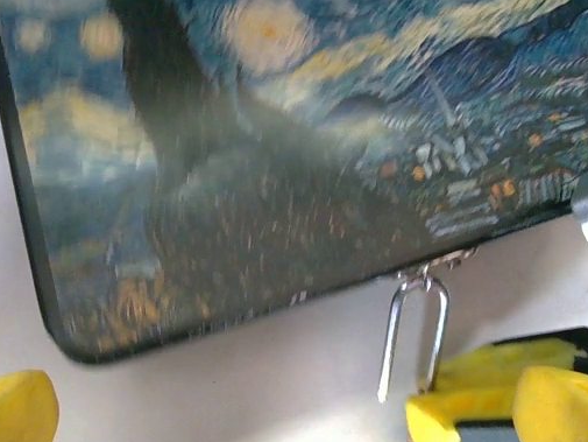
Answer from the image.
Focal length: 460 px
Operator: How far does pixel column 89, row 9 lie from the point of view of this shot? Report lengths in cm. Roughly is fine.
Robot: 15
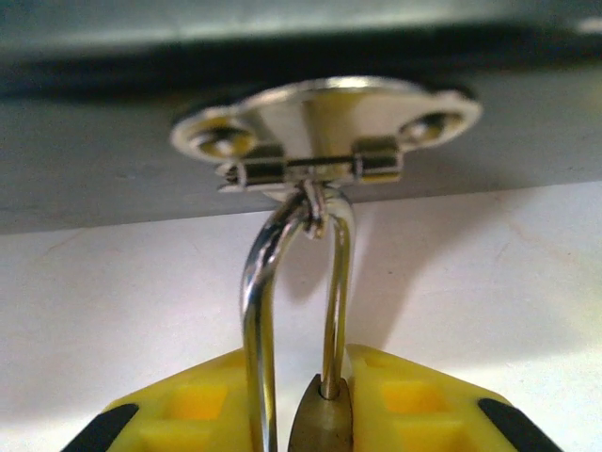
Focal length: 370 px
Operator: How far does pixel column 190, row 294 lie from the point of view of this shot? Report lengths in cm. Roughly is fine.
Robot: 10
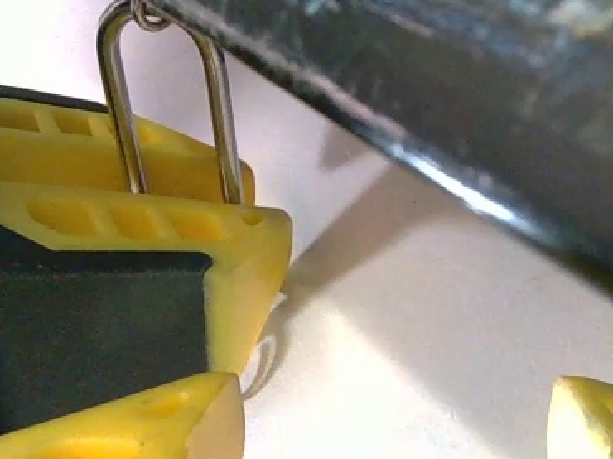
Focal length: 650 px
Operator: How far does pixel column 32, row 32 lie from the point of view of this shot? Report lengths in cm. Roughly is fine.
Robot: 31
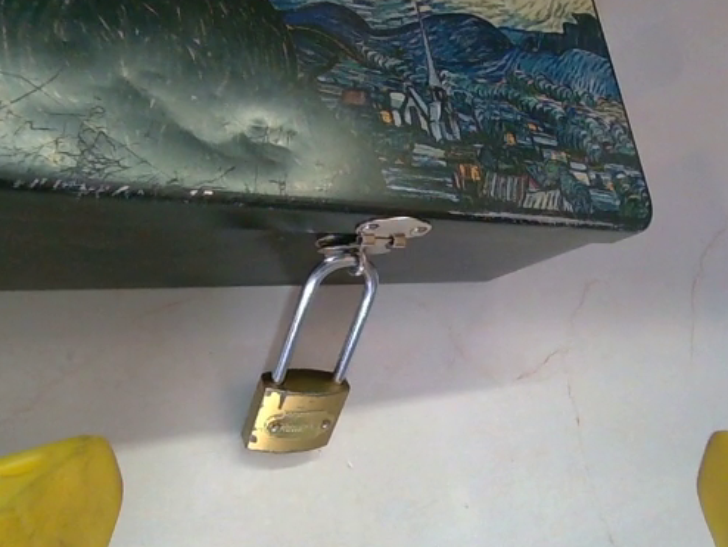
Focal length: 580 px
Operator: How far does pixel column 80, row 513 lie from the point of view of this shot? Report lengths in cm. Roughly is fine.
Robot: 9
